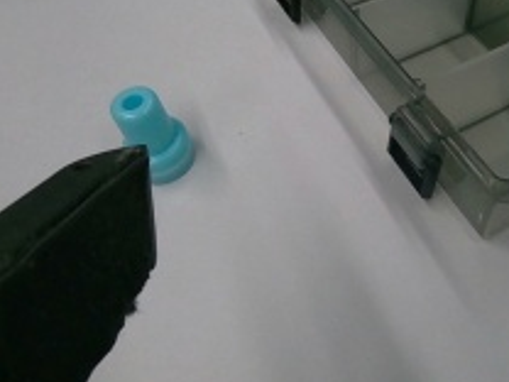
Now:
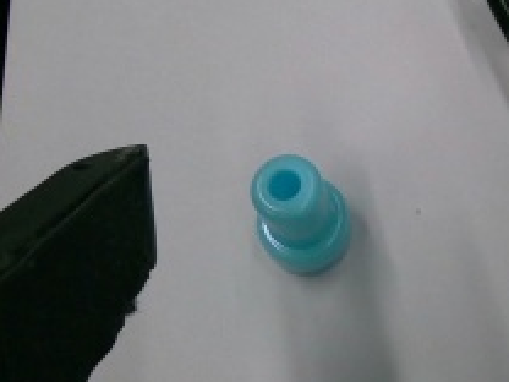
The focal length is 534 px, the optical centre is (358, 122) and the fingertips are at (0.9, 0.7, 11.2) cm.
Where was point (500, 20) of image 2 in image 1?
[287, 11]
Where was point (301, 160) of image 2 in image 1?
[145, 89]
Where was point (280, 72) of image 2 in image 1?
[136, 67]
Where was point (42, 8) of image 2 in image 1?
out of view
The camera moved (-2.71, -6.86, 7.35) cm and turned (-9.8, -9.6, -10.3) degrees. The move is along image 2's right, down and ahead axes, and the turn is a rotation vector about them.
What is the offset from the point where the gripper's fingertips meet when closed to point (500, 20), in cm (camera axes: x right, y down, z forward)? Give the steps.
In image 1: (287, 11)
Lens distortion: small
Without the rotation = (287, 11) rotated by (9.8, 9.6, 10.3) degrees = (406, -91)
Parallax in y = -91 − 20 = -111 px
Pixels from centre = -91 − 122 = -213 px
Depth = (focal length × move down − pixels from centre × move ahead) ÷ parallax = (534 × (-6.86) − (-213) × 7.35) ÷ (-111) = (-3663.24 − (-1565.55)) ÷ (-111) = -2097.69 ÷ (-111) = 18.9 cm
Right of the camera = (x − centre x) × depth ÷ focal length = (500 − 358) × 18.9 ÷ 534 = 5.0 cm
Down from the camera = (y − centre y) × depth ÷ focal length = (20 − 122) × 18.9 ÷ 534 = -3.6 cm
Offset = (right, down, depth) − fingertips = (5.0, -3.6, 18.9) − (0.9, 0.7, 11.2) = (4.1, -4.3, 7.7) cm
Between the fingers? no
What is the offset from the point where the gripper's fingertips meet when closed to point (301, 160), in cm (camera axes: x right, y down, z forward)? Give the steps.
In image 1: (145, 89)
Lens distortion: small
Without the rotation = (145, 89) rotated by (9.8, 9.6, 10.3) degrees = (255, -30)
Parallax in y = -30 − 160 = -190 px
Pixels from centre = -30 − 122 = -152 px
Depth = (focal length × move down − pixels from centre × move ahead) ÷ parallax = (534 × (-6.86) − (-152) × 7.35) ÷ (-190) = (-3663.24 − (-1117.2)) ÷ (-190) = -2546.04 ÷ (-190) = 13.4 cm
Right of the camera = (x − centre x) × depth ÷ focal length = (301 − 358) × 13.4 ÷ 534 = -1.4 cm
Down from the camera = (y − centre y) × depth ÷ focal length = (160 − 122) × 13.4 ÷ 534 = 1.0 cm
Offset = (right, down, depth) − fingertips = (-1.4, 1.0, 13.4) − (0.9, 0.7, 11.2) = (-2.3, 0.3, 2.2) cm
Between the fingers? no
